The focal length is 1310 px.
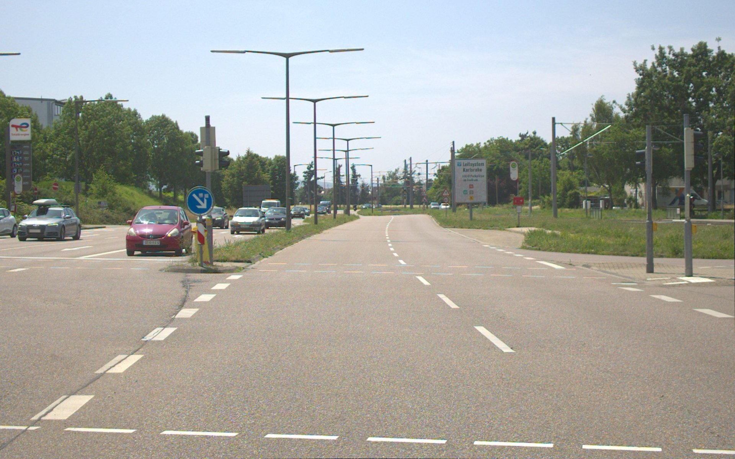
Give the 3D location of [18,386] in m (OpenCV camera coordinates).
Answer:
(-2.93, 1.36, 11.10)

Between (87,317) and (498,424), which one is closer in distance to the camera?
(498,424)

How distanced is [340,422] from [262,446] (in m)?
1.13

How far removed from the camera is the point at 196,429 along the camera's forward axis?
899 cm

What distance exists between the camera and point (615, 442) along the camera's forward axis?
8571mm

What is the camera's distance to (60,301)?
20.5m

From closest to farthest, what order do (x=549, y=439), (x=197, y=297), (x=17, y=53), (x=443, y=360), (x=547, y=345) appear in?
1. (x=549, y=439)
2. (x=443, y=360)
3. (x=547, y=345)
4. (x=197, y=297)
5. (x=17, y=53)

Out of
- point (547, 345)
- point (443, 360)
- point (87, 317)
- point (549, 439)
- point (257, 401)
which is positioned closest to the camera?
point (549, 439)

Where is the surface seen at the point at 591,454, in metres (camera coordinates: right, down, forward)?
(1.39, 1.40, 8.05)

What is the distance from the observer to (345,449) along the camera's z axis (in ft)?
26.9

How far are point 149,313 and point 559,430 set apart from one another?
34.5 feet

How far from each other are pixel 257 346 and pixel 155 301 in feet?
22.0

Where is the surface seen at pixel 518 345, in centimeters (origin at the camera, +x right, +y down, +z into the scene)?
(168, 132, 1439)

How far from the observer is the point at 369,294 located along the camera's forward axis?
2237 centimetres

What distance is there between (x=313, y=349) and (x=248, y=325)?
2.97 m

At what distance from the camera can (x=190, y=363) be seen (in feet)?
42.2

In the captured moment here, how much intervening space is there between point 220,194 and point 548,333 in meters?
15.7

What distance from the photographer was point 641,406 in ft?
33.2

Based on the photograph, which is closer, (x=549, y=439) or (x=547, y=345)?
(x=549, y=439)

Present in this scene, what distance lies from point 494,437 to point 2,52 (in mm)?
58565

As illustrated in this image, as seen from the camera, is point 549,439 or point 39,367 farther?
point 39,367

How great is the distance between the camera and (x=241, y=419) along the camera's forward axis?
943cm

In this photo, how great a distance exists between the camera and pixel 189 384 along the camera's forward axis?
11164 mm
